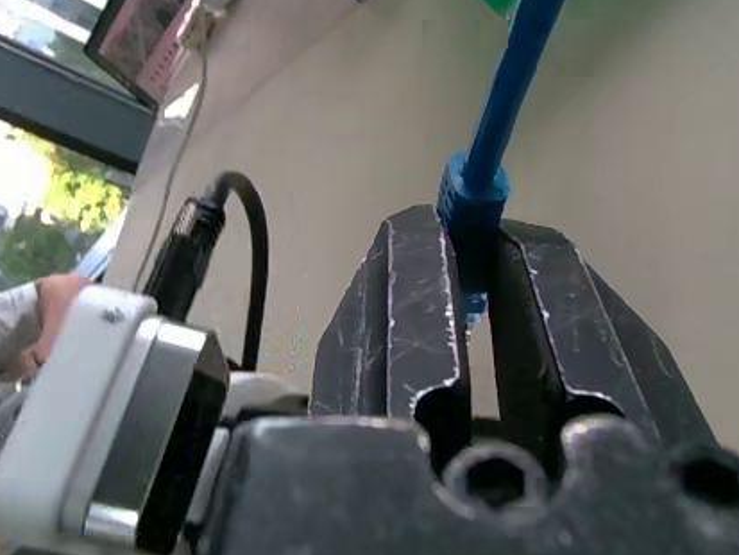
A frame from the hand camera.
So how far is the spot at x=140, y=477 from the spot at x=376, y=434 (millimeters)? Digits only.
83
Compared with the spot at x=140, y=477, is the spot at x=374, y=56 closer to the camera?
no
Next, the distance between the spot at x=351, y=512 and the spot at x=374, y=56. Use millimeters. Digits only.
349
In this image, which is closer: the spot at x=376, y=434 or the spot at x=587, y=321?
spot at x=376, y=434
Distance of the spot at x=557, y=426 relative to the spot at x=33, y=312 (millimeters)? Digits only.
1056
Tell me the distance between the camera and the spot at x=351, y=512. Use millimeters. Digits only.
46
camera to the spot at x=33, y=312 distance pls
Use millimeters. Digits only.
1006
How far is the spot at x=557, y=426 from me, looking through this camera (millimeters)? Digits only.
66
